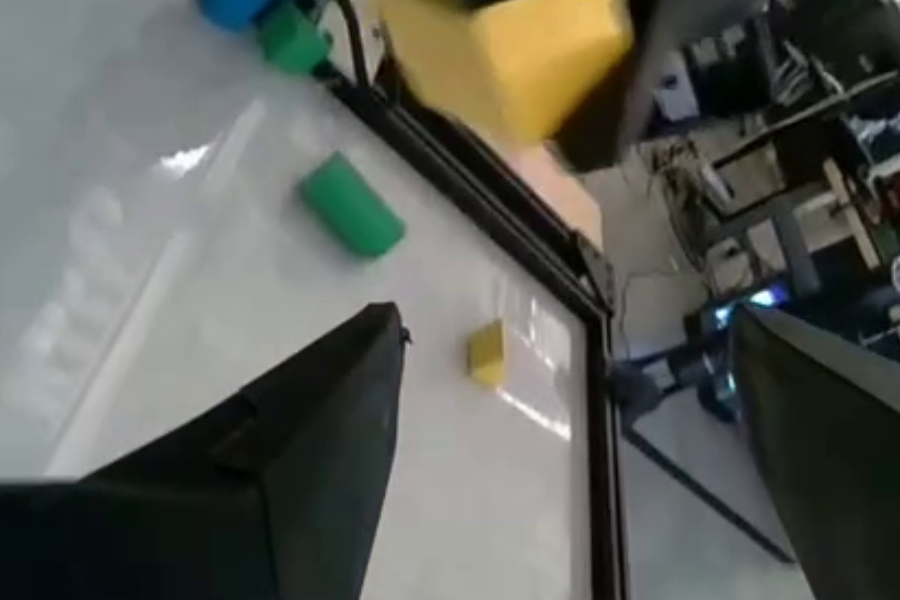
Consider the yellow block at (502, 64). Is the green cylinder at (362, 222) to its right or its left in the image? left
What depth direction, closer to the camera or farther from it, takes the yellow block at (502, 64) to the green cylinder? farther
In the photo, compared with the yellow block at (502, 64), is the green cylinder down or up? down
